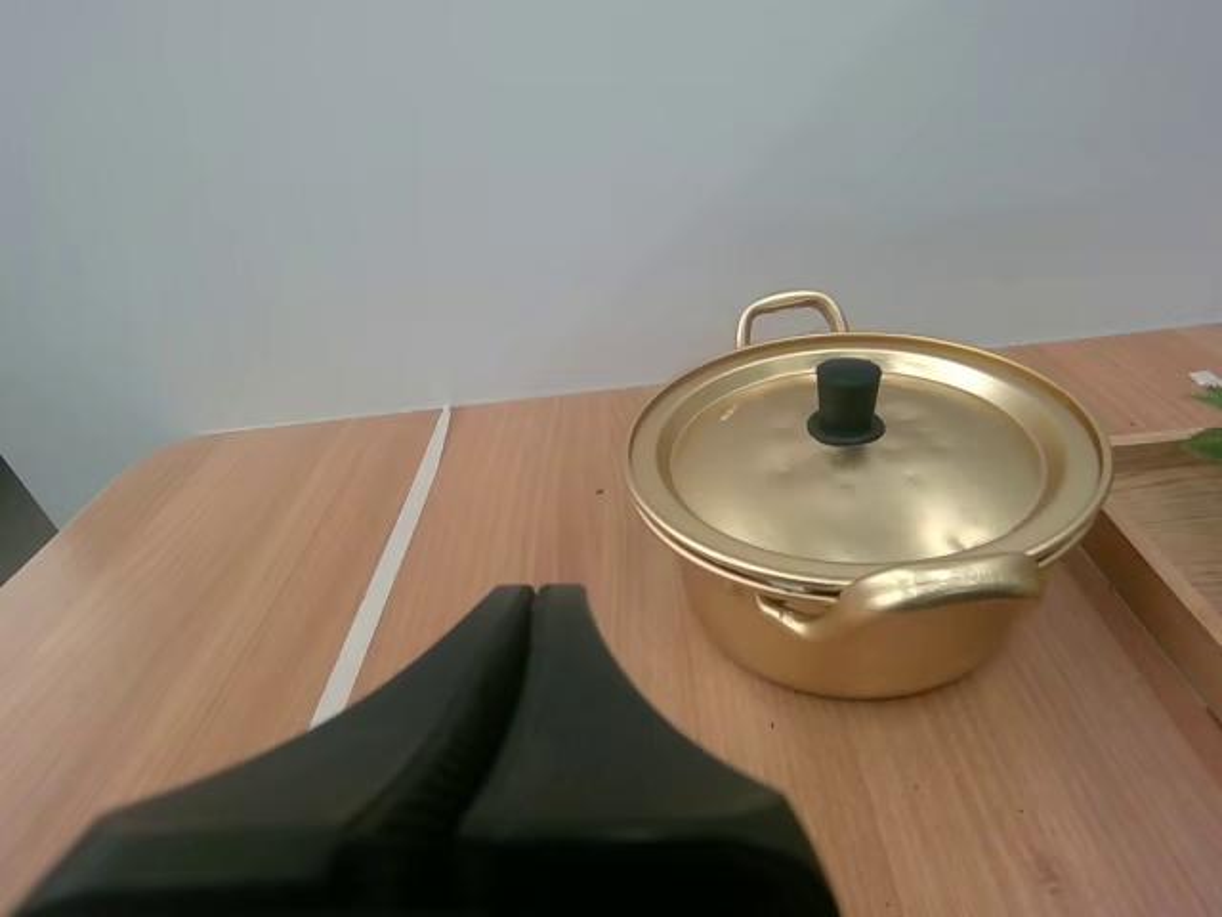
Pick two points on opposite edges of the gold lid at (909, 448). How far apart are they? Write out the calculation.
True size ≈ 17.0 cm
Opposite edges: (632, 490), (1095, 421)
Size in pixels = √((1095 - 632)² + (490 - 421)²) = 468 px
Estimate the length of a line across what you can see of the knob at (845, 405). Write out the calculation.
True size ≈ 3.2 cm
Opposite edges: (845, 358), (845, 444)
Size in pixels = 444 - 358 = 86 px
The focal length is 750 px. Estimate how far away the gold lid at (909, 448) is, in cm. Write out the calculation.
Distance from the camera = focal length × true size / size in pixels = 750 × 17.0 / 468 = 27.2 cm
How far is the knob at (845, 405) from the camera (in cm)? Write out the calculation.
Distance from the camera = focal length × true size / size in pixels = 750 × 3.2 / 86 = 27.9 cm
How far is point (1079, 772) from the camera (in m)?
0.234
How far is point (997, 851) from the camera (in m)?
0.217
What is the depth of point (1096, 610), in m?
0.288
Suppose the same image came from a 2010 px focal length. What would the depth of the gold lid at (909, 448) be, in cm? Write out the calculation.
Distance from the camera = focal length × true size / size in pixels = 2010 × 17.0 / 468 = 73.0 cm
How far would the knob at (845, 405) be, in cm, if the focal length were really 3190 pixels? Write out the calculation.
Distance from the camera = focal length × true size / size in pixels = 3190 × 3.2 / 86 = 118.7 cm
